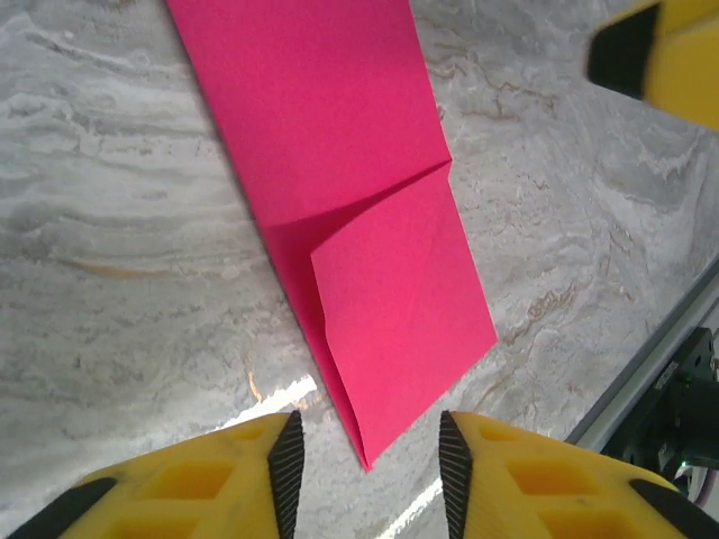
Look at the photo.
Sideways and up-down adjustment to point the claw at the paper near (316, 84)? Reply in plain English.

Shift 2.0 cm left and 6.4 cm up.

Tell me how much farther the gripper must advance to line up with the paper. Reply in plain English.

Roughly 10.1 cm.

